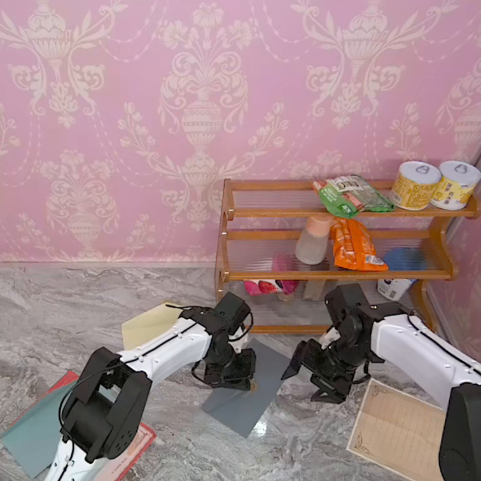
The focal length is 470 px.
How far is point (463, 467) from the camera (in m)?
0.502
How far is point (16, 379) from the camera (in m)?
1.016
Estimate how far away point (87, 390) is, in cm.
63.5
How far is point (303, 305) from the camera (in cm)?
115.1
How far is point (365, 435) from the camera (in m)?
0.936
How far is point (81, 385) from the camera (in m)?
0.640
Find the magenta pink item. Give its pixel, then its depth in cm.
(252, 286), 110.4 cm
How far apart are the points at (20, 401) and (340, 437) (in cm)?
65.2
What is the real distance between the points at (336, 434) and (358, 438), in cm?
4.2
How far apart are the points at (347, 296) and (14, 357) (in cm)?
70.9
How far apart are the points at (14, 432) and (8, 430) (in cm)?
1.3
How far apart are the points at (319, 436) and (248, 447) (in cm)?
14.5
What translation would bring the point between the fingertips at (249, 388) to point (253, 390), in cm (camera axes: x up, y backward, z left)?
-0.6, -0.4, -1.0
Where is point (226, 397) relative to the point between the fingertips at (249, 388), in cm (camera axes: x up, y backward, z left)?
-1.8, 1.1, 5.0
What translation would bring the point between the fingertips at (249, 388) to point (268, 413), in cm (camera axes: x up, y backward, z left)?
-4.6, 2.9, -3.4
